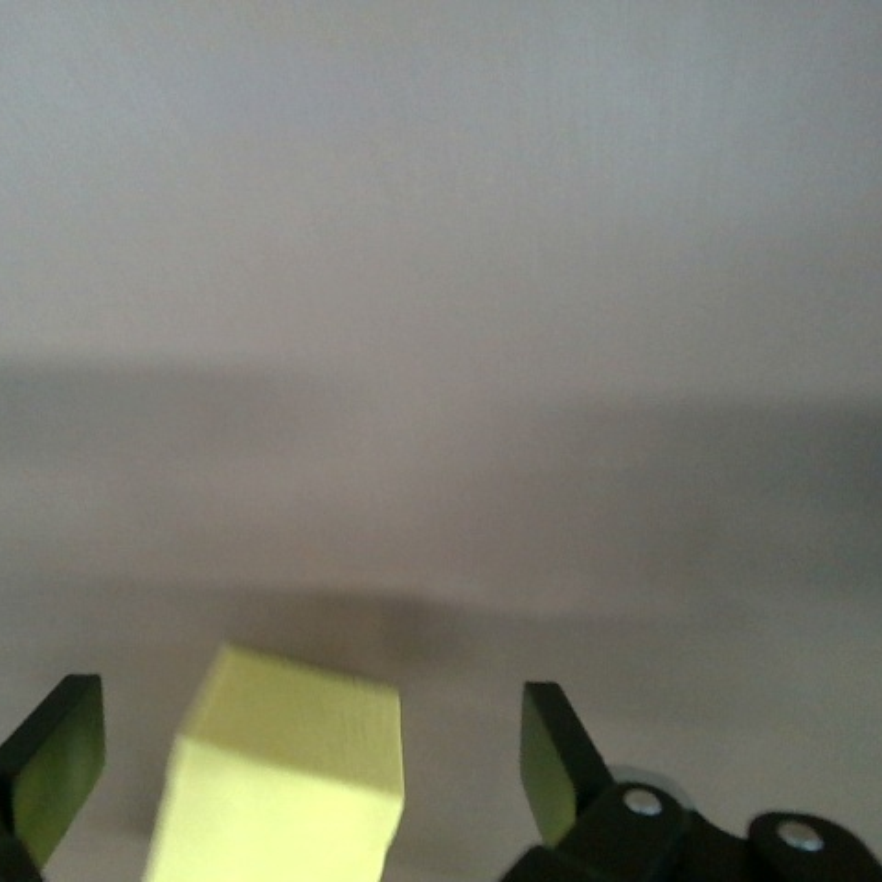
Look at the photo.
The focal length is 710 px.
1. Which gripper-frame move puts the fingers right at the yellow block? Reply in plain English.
It needs 0.8 cm left, 2.0 cm down and 1.6 cm forward.
